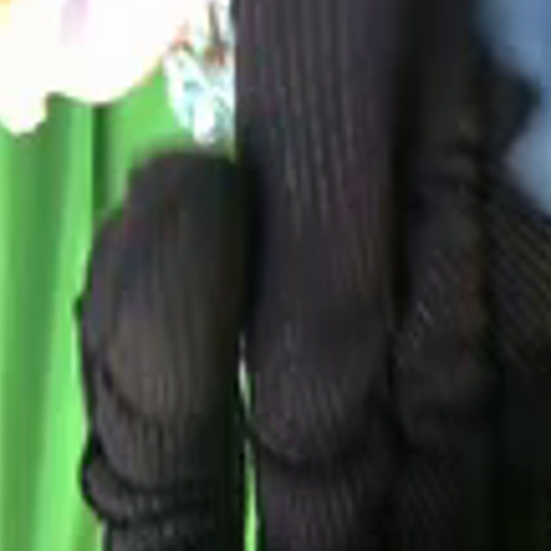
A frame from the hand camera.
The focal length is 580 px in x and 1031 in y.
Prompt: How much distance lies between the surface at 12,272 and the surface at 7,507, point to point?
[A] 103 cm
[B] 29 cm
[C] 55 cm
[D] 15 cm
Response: B

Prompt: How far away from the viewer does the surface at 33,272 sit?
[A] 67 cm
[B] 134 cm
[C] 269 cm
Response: B

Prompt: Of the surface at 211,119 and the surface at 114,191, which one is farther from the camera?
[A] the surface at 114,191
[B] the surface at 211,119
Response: A

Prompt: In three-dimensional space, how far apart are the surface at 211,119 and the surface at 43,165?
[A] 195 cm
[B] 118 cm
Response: B

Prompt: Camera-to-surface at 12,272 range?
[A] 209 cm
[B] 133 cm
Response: B

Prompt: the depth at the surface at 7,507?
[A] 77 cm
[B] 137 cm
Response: B

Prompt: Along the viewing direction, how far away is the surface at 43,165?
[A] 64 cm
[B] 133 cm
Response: B

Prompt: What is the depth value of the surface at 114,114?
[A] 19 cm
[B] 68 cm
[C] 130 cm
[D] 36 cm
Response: C

